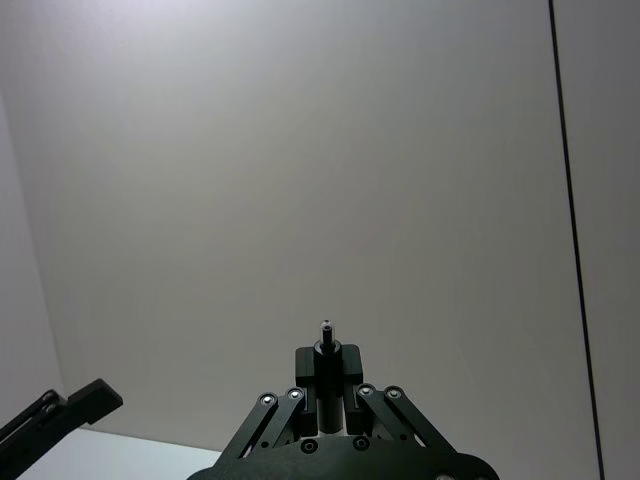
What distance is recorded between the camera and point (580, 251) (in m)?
0.418

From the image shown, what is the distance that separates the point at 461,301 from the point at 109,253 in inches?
24.84

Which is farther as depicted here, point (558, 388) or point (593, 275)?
point (558, 388)

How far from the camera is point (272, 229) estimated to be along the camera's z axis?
58.4cm

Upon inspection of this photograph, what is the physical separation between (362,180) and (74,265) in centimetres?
63.3

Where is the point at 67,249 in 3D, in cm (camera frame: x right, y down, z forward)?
(-50.9, 1.9, 79.6)

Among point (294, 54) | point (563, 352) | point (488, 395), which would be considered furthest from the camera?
point (294, 54)

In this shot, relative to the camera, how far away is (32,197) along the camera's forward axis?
2.696ft

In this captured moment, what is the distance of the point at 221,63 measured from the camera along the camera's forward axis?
579 millimetres

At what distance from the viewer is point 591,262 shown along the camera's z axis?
0.416 m

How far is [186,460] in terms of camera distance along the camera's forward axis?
680 mm

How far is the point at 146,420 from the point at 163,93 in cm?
61.6

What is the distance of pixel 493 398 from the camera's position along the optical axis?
0.480 m

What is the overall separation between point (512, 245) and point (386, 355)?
0.710 ft

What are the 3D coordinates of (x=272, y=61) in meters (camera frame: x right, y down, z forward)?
(-0.062, -0.248, 0.544)

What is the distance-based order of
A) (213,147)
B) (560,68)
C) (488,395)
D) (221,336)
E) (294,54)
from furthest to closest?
(221,336)
(213,147)
(294,54)
(488,395)
(560,68)

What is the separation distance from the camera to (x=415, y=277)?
1.645 ft

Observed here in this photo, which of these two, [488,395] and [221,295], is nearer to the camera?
[488,395]

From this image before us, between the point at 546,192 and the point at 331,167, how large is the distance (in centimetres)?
25.7

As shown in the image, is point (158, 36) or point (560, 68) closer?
point (560, 68)

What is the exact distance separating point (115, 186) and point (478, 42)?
0.622 meters

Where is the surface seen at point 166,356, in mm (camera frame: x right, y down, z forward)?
(-277, 213, 720)

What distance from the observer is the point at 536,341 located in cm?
45.0
